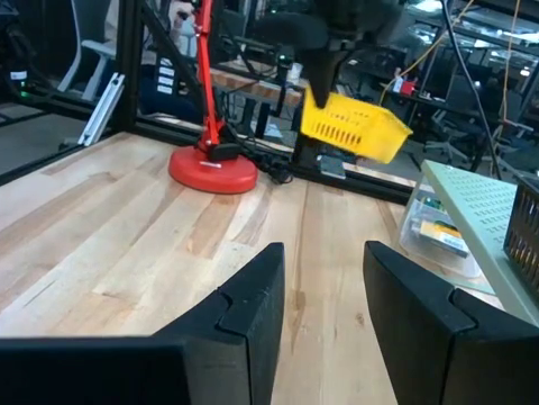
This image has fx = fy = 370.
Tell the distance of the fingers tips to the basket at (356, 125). 0.345 m
